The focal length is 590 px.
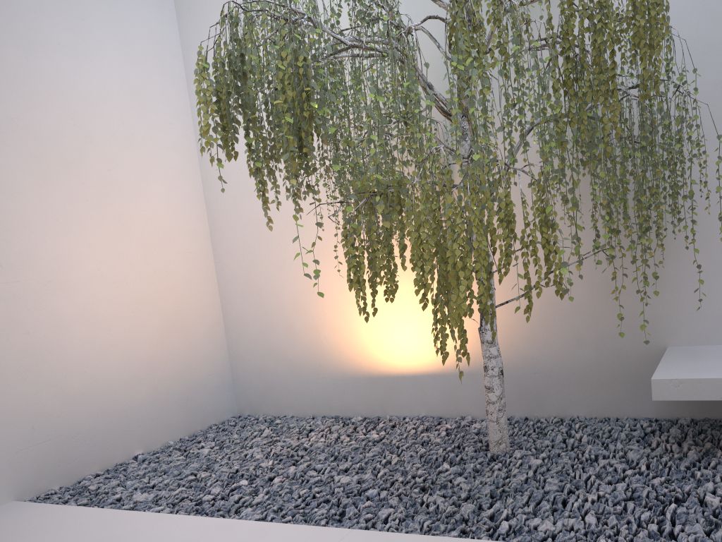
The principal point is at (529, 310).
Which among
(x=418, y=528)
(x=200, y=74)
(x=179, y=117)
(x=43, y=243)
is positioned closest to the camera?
(x=200, y=74)

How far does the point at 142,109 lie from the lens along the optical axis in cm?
384

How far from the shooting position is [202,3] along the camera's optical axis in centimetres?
402

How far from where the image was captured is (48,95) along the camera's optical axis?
332cm

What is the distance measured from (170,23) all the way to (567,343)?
3519 mm

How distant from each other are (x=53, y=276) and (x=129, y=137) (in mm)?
1016

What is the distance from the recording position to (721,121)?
306 centimetres

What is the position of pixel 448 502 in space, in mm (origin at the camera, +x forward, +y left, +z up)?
(2589, 330, -833)

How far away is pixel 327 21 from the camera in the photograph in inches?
116

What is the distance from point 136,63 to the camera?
3.81 metres

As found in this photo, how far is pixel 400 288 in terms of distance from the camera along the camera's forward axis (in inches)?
151

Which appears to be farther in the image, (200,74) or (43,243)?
(43,243)

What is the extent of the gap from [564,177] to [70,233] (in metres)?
2.98

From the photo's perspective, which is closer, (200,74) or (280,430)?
(200,74)

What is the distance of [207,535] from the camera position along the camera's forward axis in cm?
245

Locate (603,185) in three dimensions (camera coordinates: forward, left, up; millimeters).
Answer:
(2255, -280, 478)

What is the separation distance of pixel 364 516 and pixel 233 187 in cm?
277

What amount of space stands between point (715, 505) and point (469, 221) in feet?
4.75

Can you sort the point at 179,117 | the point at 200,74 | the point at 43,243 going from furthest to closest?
the point at 179,117, the point at 43,243, the point at 200,74

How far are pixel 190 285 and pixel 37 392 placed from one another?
1.15 metres

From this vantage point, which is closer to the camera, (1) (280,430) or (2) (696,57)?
(2) (696,57)

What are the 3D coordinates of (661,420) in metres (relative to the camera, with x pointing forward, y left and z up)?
(3.35, -0.76, -0.62)

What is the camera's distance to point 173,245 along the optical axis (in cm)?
401
